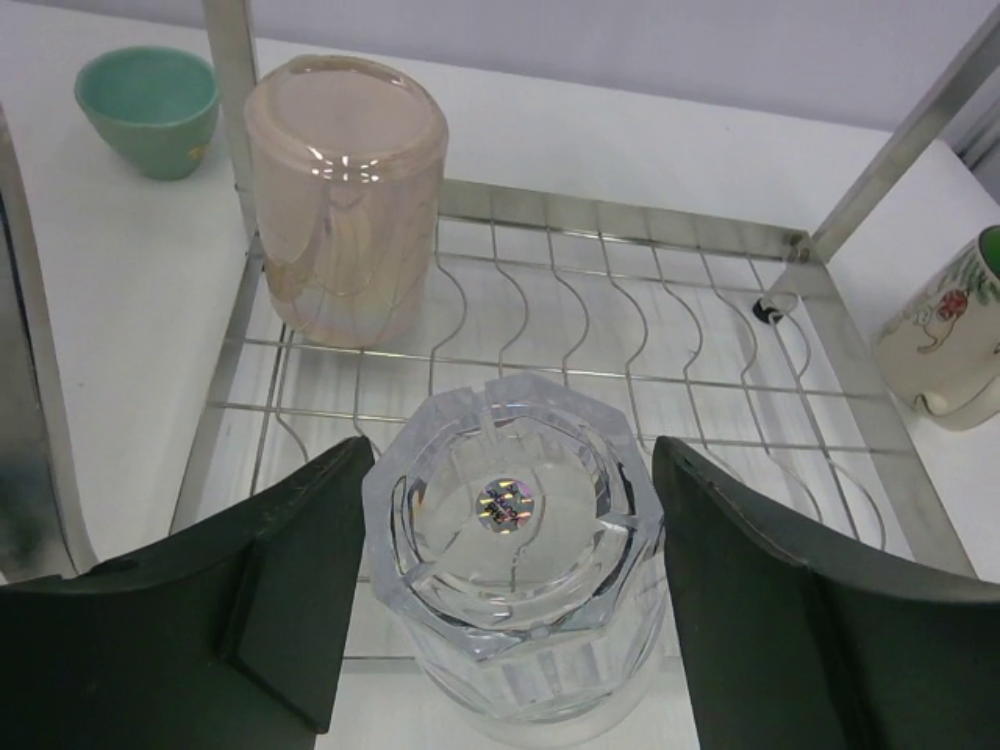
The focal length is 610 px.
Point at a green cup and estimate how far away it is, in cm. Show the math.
Position in the image: (147, 100)
Edge pixels: (146, 47), (146, 175)
Span in pixels = 175 - 47 = 128 px
True span: about 9.2 cm
Distance from the camera = focal length * true span / span in pixels = 610 * 9.2 / 128 = 43.8 cm
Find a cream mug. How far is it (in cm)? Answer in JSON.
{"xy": [935, 352], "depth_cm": 42.1}
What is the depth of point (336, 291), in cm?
29.9
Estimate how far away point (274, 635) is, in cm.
8.9
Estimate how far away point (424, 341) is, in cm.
39.6
